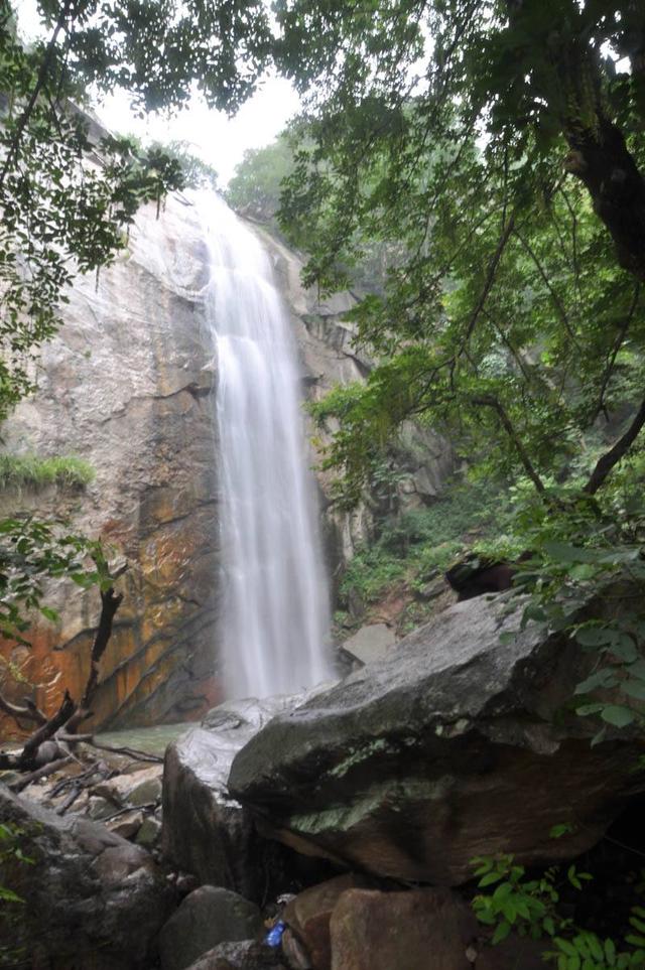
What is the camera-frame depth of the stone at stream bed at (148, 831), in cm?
466.0
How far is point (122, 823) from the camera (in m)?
4.73
